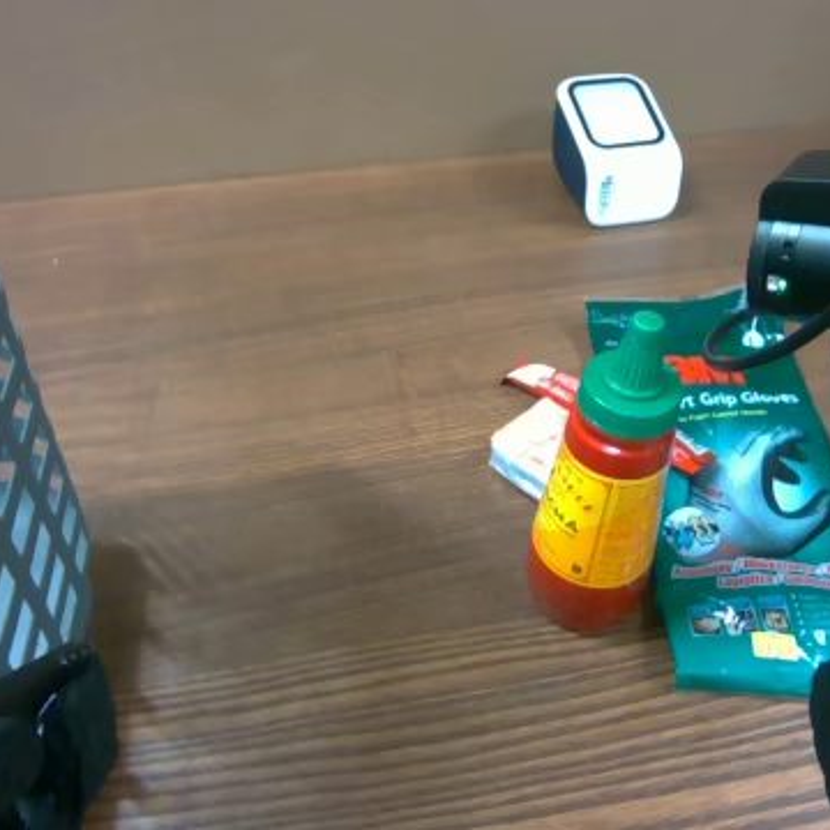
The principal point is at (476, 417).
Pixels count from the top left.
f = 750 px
Give the green lid's location relative to the fingertip point as (x, y, z) in centimeters; axes follow the camera with x right, y down, z forward.
[5.9, -4.7, 19.3]
With axes x right, y down, z forward, give the vector in centimeters that goes from the camera to the sauce bottle.
[5.2, 4.3, 32.2]
so where's the packet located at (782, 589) relative to the camera? x, y, z please, in centimeters, axes x right, y down, z forward.
[15.8, 8.8, 38.5]
